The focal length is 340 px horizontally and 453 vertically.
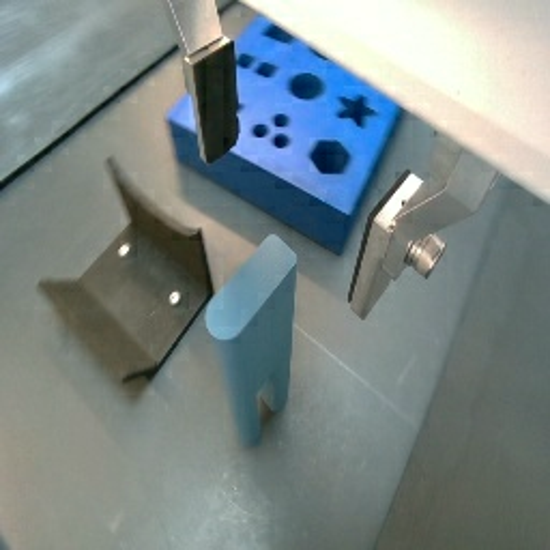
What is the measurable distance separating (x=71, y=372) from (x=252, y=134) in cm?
25.5

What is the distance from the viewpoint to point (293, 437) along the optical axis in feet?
0.911

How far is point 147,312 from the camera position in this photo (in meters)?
0.322

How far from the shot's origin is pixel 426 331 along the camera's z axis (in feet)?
1.036

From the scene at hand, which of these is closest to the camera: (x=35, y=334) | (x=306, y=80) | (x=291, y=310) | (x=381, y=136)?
(x=291, y=310)

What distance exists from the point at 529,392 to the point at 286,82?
0.336m

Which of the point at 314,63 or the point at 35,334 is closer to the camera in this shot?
the point at 35,334

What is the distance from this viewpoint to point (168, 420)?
0.285 metres

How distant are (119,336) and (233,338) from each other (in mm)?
194

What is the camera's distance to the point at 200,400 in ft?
0.958

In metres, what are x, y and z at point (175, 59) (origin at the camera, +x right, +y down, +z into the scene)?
(-0.147, -0.255, 0.525)

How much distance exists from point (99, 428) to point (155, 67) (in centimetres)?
41.3

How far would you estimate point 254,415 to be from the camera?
0.238m

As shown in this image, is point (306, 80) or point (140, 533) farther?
point (306, 80)

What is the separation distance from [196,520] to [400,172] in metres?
0.354

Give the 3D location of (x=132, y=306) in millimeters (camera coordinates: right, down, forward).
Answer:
(-133, 23, 326)

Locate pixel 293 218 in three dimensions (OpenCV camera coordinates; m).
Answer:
(0.027, -0.046, 0.361)

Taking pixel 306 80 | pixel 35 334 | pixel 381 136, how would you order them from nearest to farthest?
pixel 35 334
pixel 381 136
pixel 306 80

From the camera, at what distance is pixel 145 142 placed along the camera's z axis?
44.0 cm

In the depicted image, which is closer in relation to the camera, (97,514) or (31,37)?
(97,514)

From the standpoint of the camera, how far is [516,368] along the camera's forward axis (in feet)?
0.812

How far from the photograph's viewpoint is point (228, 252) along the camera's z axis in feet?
1.182

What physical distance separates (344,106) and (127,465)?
351 mm
